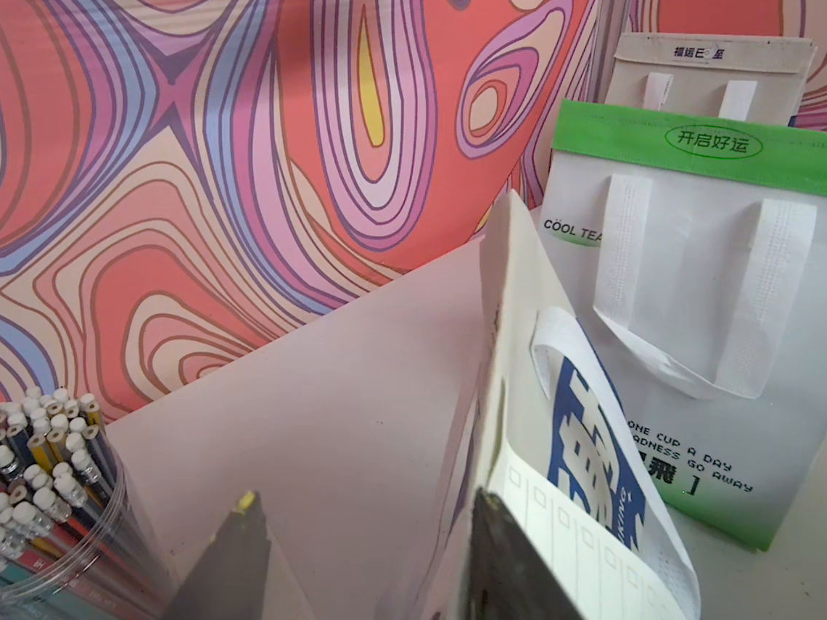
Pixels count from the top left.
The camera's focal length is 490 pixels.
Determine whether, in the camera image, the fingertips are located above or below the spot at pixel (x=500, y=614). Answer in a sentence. The fingertips appear above the spot at pixel (x=500, y=614) in the camera image.
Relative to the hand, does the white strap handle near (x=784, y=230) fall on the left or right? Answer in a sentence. The white strap handle near (x=784, y=230) lies to the gripper's right.
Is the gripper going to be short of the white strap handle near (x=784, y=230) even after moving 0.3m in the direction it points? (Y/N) N.
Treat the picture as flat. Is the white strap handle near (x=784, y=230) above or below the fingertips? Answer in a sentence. In the picture, the white strap handle near (x=784, y=230) is above the fingertips.
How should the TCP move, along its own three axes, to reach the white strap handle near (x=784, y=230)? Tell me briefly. The gripper should go 0.242m right, 0.033m down and 0.191m forward.
